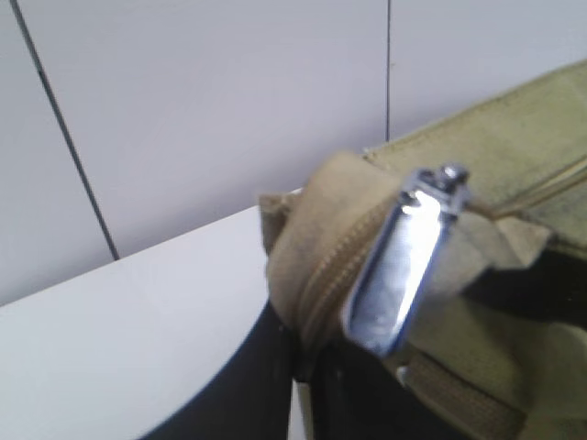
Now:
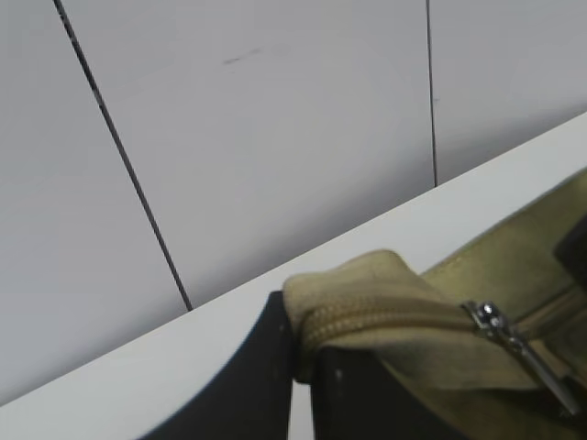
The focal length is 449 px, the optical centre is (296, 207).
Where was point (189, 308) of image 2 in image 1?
[115, 257]
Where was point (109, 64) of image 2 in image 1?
out of view
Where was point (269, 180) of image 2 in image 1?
[213, 125]
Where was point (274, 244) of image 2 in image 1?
[215, 198]
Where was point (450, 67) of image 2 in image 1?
[409, 30]
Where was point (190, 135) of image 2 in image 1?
[125, 60]
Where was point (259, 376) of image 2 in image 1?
on the gripper
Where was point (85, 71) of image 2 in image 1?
out of view
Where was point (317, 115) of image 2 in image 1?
[270, 59]
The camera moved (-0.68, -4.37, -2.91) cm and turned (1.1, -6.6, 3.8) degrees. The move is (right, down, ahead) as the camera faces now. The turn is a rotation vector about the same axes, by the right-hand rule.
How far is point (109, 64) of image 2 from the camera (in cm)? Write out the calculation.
In image 1: out of view, so can't triangulate
Estimated depth ≈ 40.4 cm
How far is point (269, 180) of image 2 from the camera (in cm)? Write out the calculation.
In image 1: (213, 125)
Lens distortion: small
Without the rotation = (213, 125) rotated by (-1.1, 6.6, -3.8) degrees = (261, 139)
Disparity in y = 139 - 180 = -41 px
Pixels from centre = 139 - 207 = -68 px
Depth = (focal length · move down - pixels from centre · move ahead) / disparity = (449 · (-4.37) - (-68) · (-2.91)) / (-41) = (-1962.13 - 197.88) / (-41) = -2160.01 / (-41) = 52.7 cm
